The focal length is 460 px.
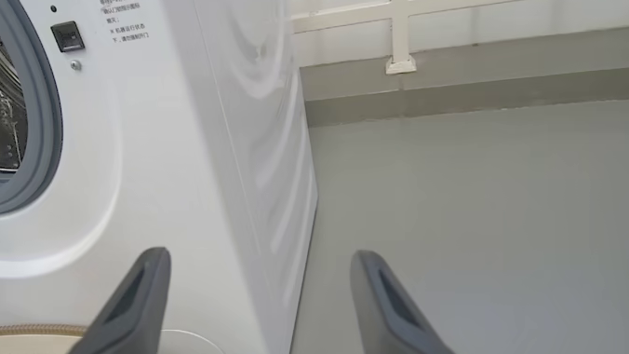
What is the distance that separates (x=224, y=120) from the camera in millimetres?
396

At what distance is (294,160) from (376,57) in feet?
2.133

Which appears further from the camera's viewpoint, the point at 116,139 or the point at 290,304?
the point at 290,304

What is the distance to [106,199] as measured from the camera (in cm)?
41.3

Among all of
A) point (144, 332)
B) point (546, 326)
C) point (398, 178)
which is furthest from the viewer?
point (398, 178)

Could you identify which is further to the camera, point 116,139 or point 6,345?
point 6,345

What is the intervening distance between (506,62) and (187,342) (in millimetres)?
970

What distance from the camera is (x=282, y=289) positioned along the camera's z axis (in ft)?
1.890

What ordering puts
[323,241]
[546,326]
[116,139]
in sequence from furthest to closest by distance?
[323,241]
[546,326]
[116,139]

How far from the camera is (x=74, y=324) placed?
51.6cm

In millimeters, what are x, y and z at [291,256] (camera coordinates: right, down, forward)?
(-33, 110, 642)

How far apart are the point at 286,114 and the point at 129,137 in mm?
302

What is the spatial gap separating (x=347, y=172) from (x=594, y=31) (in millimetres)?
726

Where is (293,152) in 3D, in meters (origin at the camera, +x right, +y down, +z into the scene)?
(-0.032, -0.036, 0.681)

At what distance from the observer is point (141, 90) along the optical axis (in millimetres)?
335

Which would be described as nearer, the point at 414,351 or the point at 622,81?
the point at 414,351

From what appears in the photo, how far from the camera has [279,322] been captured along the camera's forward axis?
552mm

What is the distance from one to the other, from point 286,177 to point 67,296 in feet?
1.006

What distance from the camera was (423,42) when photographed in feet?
4.130

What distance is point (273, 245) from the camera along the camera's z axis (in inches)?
21.58

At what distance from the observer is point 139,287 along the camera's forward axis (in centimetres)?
8.3

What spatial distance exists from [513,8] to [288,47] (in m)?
0.767

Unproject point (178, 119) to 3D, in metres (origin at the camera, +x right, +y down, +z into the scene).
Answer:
(-0.105, -0.044, 0.346)
